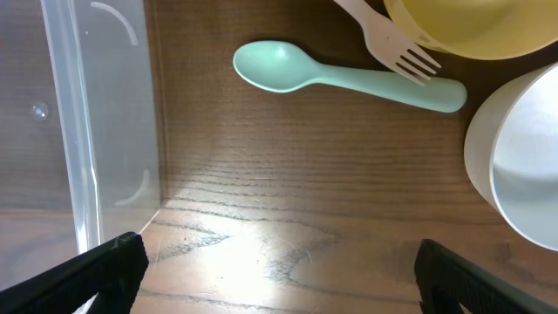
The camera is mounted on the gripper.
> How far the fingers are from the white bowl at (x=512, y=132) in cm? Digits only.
20.5
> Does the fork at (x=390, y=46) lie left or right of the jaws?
right
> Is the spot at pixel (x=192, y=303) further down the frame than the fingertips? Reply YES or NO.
YES
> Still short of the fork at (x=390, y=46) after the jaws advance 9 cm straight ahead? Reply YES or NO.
YES
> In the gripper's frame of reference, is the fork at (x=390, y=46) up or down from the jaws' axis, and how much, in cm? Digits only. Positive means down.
-5.9
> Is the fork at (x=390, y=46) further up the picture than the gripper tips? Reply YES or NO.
YES
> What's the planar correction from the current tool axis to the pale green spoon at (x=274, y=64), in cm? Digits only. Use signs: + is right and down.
(-0.2, -4.8)
